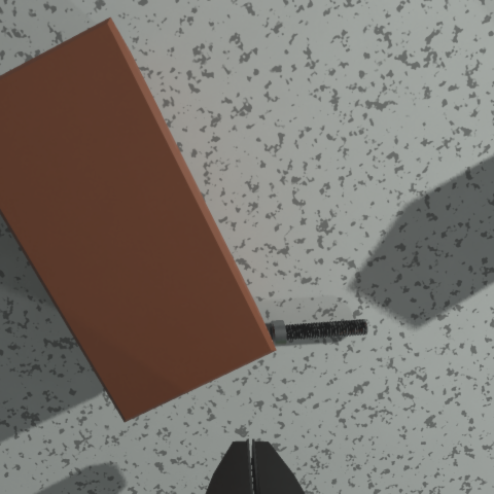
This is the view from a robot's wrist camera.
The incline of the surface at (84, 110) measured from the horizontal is 0°.
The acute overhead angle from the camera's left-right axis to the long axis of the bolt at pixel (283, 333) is 3°.
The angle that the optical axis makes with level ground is 77°.
